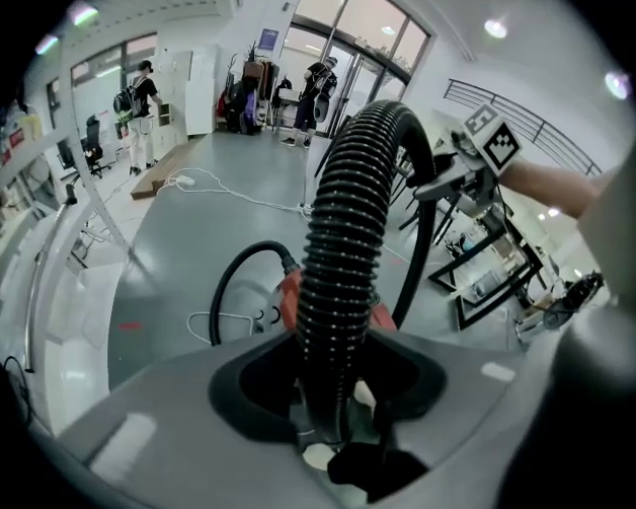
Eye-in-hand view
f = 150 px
Distance of the spot at x=202, y=200 relative to the hose at x=344, y=246? (Unit: meters) Leave out the unit. 1.30
If I drew a straight line from the spot at x=465, y=247 to the spot at x=223, y=332, how long would it be? (Unit: meters) Leave out the unit. 2.62
I need to know which is nearer the camera, the hose at x=344, y=246 or the spot at x=189, y=306. hose at x=344, y=246
How far into the scene is the spot at x=189, y=265, counting from the camera? (Unit: meters) Leave out the unit. 0.67
